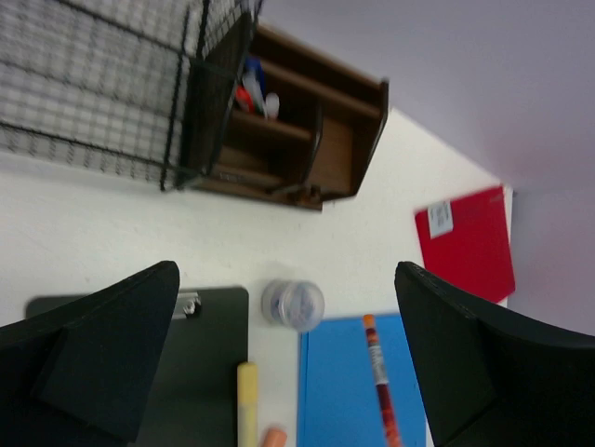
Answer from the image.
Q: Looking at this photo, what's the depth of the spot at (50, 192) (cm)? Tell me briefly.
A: Depth: 33.2 cm.
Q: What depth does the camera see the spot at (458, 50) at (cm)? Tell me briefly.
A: It's about 47.9 cm away.
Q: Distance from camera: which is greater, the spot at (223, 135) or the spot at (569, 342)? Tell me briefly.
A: The spot at (223, 135) is farther.
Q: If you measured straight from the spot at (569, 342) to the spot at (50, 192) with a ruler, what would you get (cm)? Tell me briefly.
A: Close to 39.0 cm.
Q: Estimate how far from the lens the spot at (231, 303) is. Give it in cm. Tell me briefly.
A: It's 42.5 cm away.
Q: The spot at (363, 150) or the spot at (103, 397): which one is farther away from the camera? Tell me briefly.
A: That would be the spot at (363, 150).
